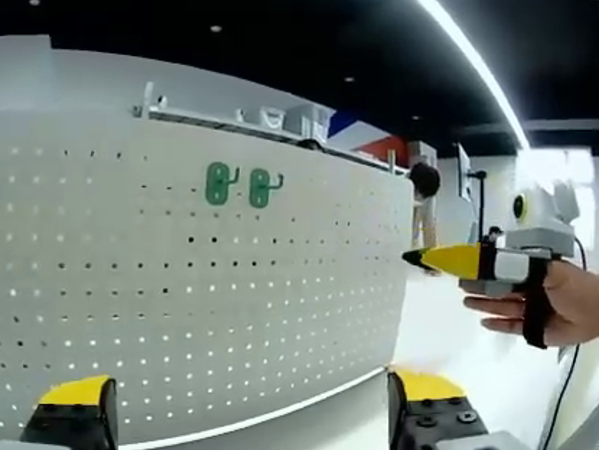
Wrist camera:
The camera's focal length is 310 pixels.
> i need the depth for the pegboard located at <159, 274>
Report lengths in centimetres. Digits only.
27
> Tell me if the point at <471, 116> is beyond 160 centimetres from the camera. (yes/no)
Yes.
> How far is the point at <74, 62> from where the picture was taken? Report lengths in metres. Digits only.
1.91
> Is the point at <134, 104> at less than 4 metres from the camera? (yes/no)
Yes.
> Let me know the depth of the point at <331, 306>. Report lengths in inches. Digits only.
17
